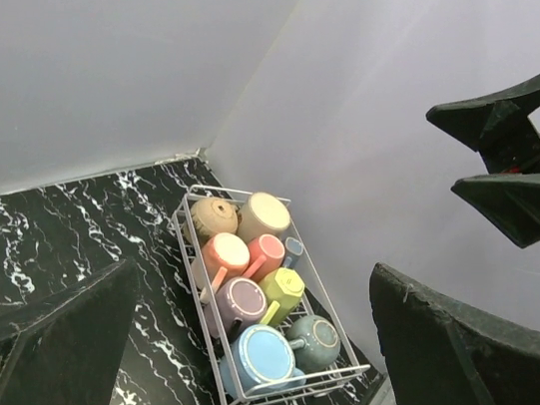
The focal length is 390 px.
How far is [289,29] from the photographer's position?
90.5 cm

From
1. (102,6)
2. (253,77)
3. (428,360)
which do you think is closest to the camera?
(428,360)

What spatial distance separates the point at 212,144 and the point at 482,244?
71.9 cm

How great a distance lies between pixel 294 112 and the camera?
933 mm

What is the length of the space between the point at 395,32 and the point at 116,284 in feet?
2.589

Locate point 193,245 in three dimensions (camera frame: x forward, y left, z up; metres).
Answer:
(0.769, 0.152, -0.086)

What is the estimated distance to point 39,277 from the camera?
61.7cm

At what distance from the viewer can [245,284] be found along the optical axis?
66.8cm

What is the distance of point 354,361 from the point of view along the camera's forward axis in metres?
0.720

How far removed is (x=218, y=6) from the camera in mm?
762

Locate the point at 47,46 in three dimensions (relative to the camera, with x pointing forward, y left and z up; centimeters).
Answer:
(57.7, 33.4, 23.4)

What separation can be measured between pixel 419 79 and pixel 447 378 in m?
0.763

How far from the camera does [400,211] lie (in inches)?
32.31

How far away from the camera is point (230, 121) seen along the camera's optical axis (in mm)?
1060

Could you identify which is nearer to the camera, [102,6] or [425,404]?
[425,404]

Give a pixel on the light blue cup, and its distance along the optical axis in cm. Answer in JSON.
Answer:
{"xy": [266, 356], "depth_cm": 59.1}

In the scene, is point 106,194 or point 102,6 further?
point 106,194

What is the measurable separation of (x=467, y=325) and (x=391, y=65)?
0.785m
